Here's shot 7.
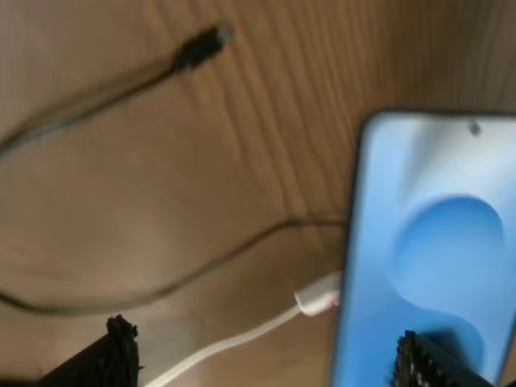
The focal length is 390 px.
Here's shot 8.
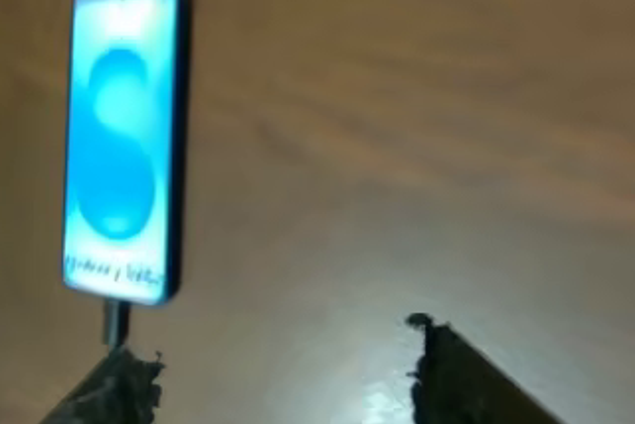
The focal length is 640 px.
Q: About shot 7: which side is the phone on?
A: Right.
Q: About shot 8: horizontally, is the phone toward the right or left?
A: Left.
